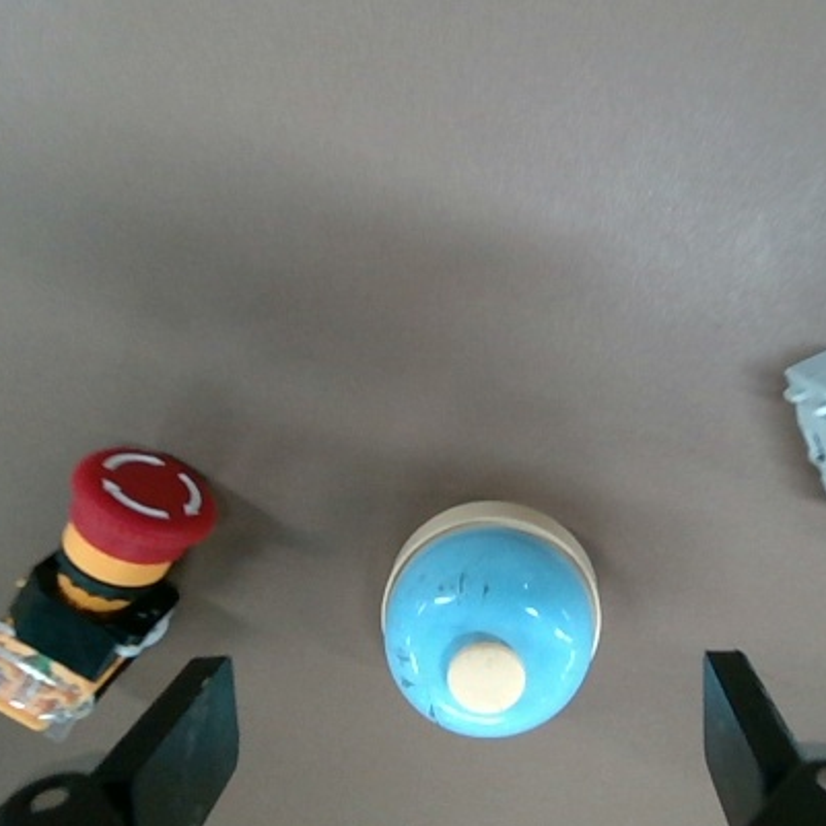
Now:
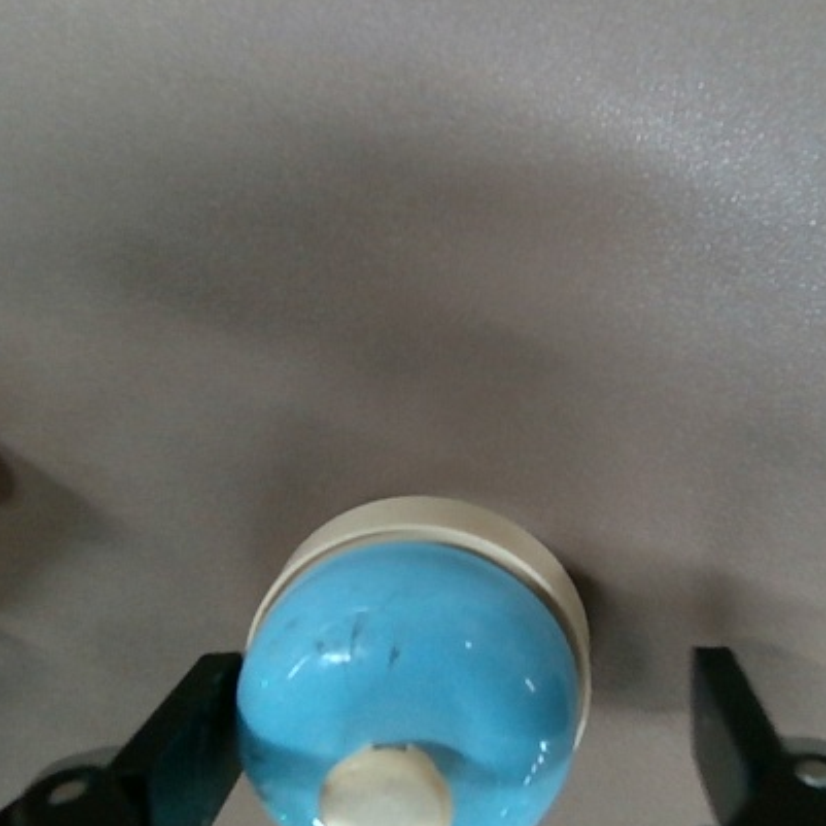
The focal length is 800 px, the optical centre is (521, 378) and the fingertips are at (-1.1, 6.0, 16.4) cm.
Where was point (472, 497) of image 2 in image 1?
[520, 500]
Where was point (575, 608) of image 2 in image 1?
[588, 566]
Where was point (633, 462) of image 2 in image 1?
[619, 471]
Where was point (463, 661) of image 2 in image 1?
[525, 594]
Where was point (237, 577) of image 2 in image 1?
[371, 560]
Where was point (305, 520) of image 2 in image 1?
[414, 519]
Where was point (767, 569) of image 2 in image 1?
[707, 535]
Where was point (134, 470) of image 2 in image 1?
[304, 495]
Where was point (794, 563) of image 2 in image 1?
[724, 531]
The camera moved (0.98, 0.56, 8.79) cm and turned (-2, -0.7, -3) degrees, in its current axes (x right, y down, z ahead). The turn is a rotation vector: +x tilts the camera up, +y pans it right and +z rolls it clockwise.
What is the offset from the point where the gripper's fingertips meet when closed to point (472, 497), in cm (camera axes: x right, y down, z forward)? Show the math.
Same point in image 1: (520, 500)
Lens distortion: small
Corrected for the turn = (520, 500) rotated by (2, 0.7, 3) degrees = (524, 472)
Shift in x = 524 − 472 = 52 px
Pixels from centre = 524 − 521 = 3 px
Depth = (focal length × move right − pixels from centre × move ahead) / shift = (800 × 0.98 − 3 × 8.79) / 52 = (784 − 26.37) / 52 = 757.63 / 52 = 14.6 cm
Right of the camera = (x − centre x) × depth / focal length = (472 − 521) × 14.6 / 800 = -0.9 cm
Down from the camera = (y − centre y) × depth / focal length = (497 − 378) × 14.6 / 800 = 2.2 cm
Offset = (right, down, depth) − fingertips = (-0.9, 2.2, 14.6) − (-1.1, 6.0, 16.4) = (0.2, -3.8, -1.8) cm
Would closing now pinch that exact spot? no
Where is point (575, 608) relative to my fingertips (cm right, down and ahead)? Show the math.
Same point in image 1: (588, 566)
Lens distortion: small
Corrected for the turn = (588, 566) rotated by (2, 0.7, 3) degrees = (588, 540)
Shift in y = 540 − 608 = -68 px
Pixels from centre = 540 − 378 = 162 px
Depth = (focal length × move down − pixels from centre × move ahead) / shift = (800 × 0.56 − 162 × 8.79) / (-68) = (448 − 1423.98) / (-68) = -975.98 / (-68) = 14.4 cm
Right of the camera = (x − centre x) × depth / focal length = (575 − 521) × 14.4 / 800 = 1.0 cm
Down from the camera = (y − centre y) × depth / focal length = (608 − 378) × 14.4 / 800 = 4.1 cm
Offset = (right, down, depth) − fingertips = (1.0, 4.1, 14.4) − (-1.1, 6.0, 16.4) = (2.1, -1.9, -2.0) cm
Would closing now pinch that exact spot? no
